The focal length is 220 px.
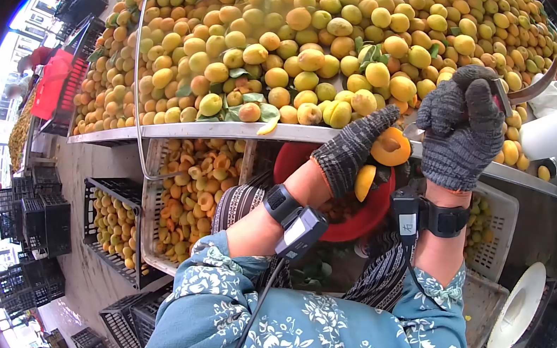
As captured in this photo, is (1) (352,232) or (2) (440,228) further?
(1) (352,232)

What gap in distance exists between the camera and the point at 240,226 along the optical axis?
0.283m

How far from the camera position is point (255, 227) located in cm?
27.1

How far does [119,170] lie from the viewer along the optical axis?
0.944 metres

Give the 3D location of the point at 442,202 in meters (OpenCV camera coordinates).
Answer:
(0.173, 0.026, 0.181)

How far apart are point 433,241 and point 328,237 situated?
0.322m

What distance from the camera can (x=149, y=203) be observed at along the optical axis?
621 millimetres

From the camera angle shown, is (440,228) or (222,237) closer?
(440,228)

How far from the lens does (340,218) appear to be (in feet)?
1.924

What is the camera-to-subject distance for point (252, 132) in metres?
0.346

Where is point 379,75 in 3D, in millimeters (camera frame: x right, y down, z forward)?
(157, -163, 298)

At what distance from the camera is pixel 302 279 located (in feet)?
2.422

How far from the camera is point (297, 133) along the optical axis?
1.108 ft

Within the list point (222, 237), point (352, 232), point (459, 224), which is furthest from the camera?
point (352, 232)

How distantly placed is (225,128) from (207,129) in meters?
0.036

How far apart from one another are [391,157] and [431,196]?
2.71 inches

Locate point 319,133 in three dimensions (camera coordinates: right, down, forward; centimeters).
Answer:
(6.4, -6.3, 33.2)

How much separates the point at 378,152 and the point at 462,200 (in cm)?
11.8

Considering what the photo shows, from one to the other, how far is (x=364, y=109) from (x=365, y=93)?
0.026 m

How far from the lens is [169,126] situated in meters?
0.383

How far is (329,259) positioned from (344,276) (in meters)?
0.111

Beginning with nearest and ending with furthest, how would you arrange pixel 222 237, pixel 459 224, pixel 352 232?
pixel 459 224 → pixel 222 237 → pixel 352 232
